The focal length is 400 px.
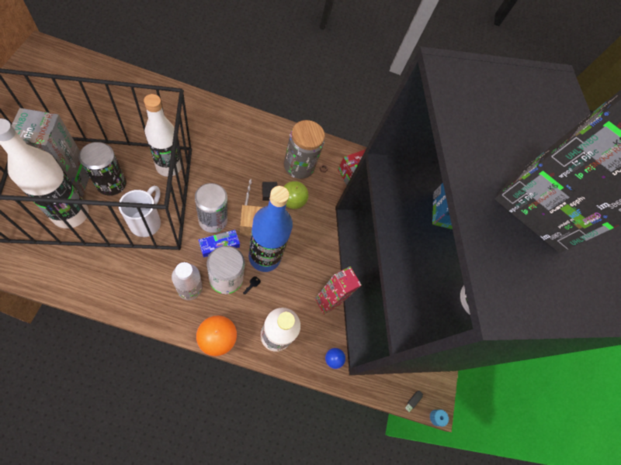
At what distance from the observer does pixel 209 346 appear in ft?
2.513

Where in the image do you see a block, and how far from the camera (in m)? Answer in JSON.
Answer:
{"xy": [267, 189], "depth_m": 0.974}

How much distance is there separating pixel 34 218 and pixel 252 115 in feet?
1.876

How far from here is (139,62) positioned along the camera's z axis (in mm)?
2075

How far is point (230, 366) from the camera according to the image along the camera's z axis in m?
1.572

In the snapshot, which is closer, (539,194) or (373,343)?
(539,194)

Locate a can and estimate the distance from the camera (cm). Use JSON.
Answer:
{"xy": [102, 168], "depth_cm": 81.5}

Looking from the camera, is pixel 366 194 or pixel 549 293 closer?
pixel 549 293

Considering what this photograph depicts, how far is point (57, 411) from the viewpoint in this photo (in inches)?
55.49

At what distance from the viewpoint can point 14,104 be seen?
96.2 cm

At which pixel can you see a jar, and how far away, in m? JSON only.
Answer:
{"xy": [303, 149], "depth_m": 0.910}

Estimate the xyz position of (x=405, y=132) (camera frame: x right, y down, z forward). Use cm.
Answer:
(17.2, -18.0, 72.2)

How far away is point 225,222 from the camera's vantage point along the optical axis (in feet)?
2.993

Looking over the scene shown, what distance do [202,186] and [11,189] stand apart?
1.435ft

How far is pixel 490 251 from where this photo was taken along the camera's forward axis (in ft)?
1.470

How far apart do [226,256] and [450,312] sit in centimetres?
43.1

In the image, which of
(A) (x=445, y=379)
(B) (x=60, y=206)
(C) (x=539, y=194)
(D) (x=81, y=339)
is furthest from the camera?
(D) (x=81, y=339)

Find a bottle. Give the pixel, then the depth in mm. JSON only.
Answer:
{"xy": [270, 232], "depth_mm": 728}

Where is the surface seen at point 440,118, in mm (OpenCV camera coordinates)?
(168, -147, 515)

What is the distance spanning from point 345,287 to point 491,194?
330mm

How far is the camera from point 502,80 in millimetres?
567
